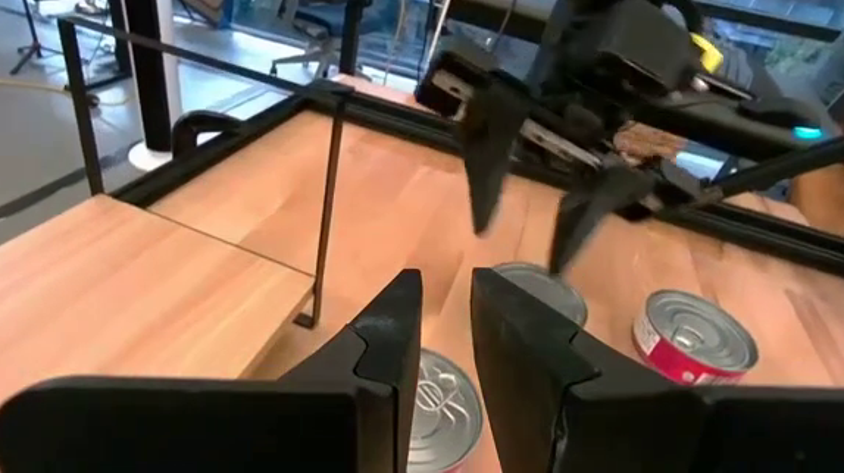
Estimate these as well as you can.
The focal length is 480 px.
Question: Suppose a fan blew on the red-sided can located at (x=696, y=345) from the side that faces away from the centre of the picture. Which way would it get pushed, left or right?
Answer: Left

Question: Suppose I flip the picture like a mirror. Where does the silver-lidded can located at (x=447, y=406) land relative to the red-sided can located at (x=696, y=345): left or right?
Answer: Right

